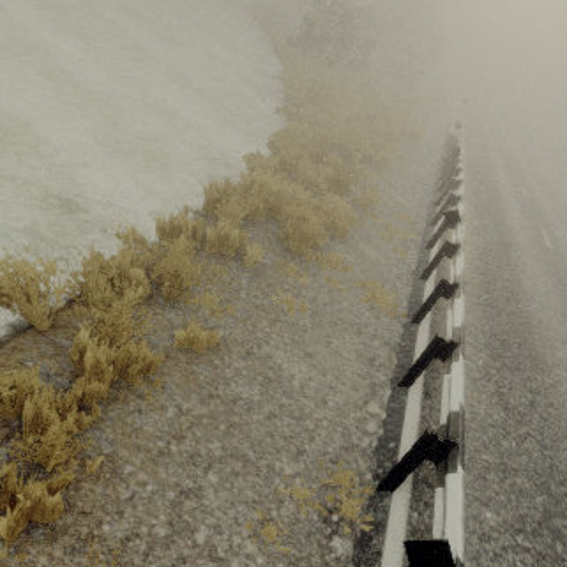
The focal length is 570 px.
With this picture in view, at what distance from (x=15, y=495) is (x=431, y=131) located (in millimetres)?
30148

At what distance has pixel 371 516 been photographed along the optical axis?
483 cm

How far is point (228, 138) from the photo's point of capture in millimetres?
14303

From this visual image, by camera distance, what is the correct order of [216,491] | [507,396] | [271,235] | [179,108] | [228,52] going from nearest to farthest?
[216,491] < [507,396] < [271,235] < [179,108] < [228,52]

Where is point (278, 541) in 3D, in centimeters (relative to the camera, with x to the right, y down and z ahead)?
(-4, 204, 421)

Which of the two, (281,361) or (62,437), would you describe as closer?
(62,437)

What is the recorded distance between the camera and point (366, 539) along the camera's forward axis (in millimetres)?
4566

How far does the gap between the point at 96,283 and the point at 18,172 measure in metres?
3.67

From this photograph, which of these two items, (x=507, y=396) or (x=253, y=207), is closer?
(x=507, y=396)

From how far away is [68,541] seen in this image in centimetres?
344

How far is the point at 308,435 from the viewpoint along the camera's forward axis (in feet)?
18.0

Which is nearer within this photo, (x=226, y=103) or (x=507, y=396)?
(x=507, y=396)

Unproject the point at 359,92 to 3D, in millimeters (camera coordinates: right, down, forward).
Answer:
(3428, -8585, 28035)

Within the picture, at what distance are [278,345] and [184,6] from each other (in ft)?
92.6

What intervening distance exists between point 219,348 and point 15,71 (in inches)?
363

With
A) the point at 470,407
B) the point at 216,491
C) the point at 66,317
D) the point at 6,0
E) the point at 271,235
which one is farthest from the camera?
the point at 6,0

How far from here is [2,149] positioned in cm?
891

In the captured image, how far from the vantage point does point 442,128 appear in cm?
3427

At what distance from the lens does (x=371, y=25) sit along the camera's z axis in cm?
3372

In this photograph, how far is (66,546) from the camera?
3.40 meters

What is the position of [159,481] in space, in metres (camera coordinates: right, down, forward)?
(-0.97, 1.55, 4.19)

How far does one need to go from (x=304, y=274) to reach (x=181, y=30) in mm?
19196

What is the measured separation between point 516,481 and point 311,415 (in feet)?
7.92
